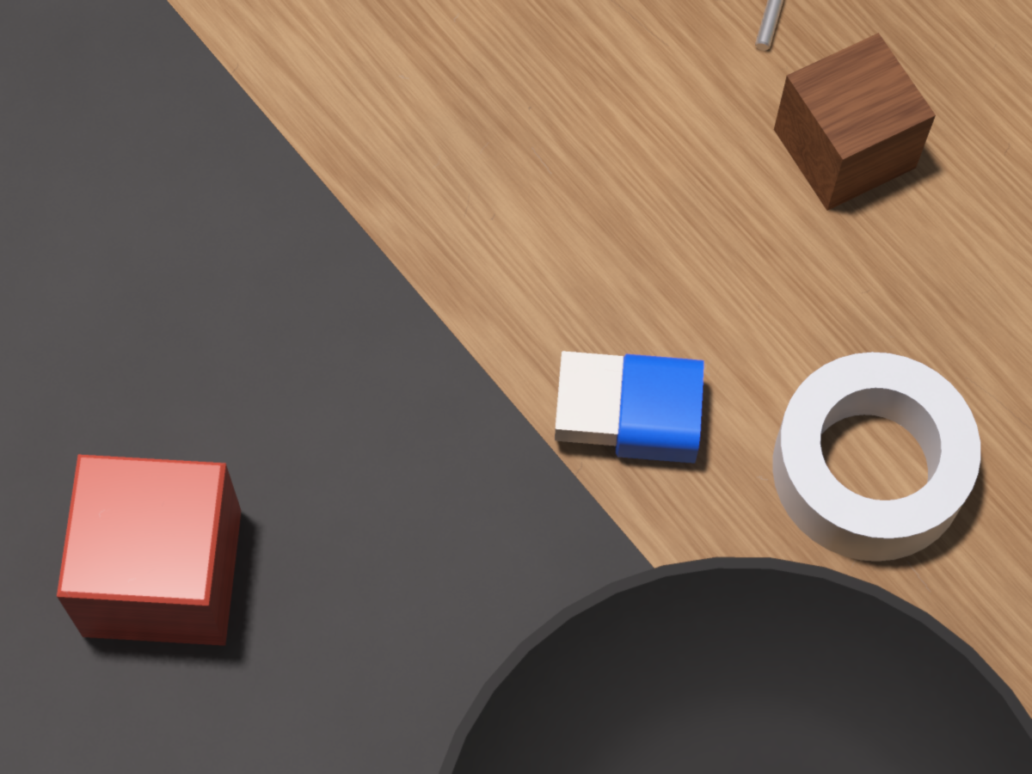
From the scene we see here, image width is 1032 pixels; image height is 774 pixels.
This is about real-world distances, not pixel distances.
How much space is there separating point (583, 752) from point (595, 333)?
120mm

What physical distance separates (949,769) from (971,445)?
0.281ft

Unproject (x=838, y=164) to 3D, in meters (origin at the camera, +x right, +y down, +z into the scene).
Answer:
(0.089, -0.061, 0.582)

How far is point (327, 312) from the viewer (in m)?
0.592

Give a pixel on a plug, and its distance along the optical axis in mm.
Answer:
(631, 404), 563 mm

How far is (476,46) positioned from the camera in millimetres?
626

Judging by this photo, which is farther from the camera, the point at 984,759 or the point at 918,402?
the point at 918,402

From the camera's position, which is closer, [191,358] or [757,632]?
[757,632]

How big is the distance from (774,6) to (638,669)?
8.25 inches

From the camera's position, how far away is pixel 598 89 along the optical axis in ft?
2.036

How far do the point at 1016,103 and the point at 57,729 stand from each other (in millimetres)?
324

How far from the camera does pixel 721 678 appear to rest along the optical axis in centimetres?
54.3

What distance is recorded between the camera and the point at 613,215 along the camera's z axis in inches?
23.79

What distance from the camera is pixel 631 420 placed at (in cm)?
56.1

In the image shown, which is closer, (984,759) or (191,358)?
(984,759)

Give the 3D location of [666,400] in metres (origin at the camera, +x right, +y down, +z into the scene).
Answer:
(0.040, 0.004, 0.563)

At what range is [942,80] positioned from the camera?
0.623m

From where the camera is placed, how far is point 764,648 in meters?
0.541

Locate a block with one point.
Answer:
(150, 549)
